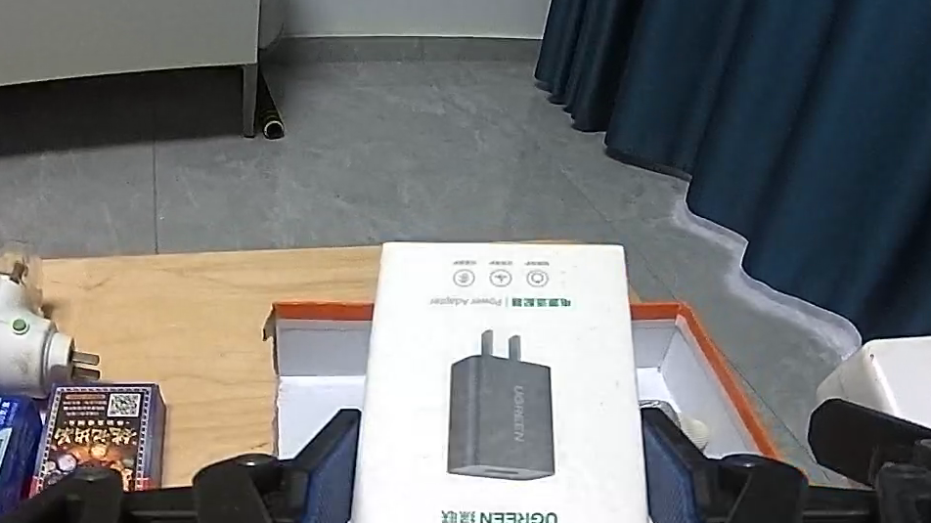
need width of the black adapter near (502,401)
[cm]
1.9 cm.
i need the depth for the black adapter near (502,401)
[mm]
138 mm.
